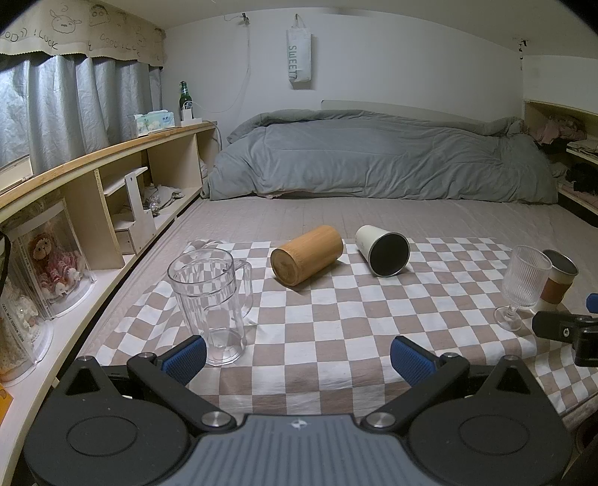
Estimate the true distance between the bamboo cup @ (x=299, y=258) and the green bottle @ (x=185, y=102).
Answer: 1.261 m
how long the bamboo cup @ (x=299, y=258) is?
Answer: 0.135 m
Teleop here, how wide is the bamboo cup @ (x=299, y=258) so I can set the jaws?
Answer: 0.067 m
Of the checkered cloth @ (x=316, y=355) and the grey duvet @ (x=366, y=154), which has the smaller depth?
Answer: The checkered cloth
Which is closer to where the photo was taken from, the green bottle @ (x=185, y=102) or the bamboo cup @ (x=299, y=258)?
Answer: The bamboo cup
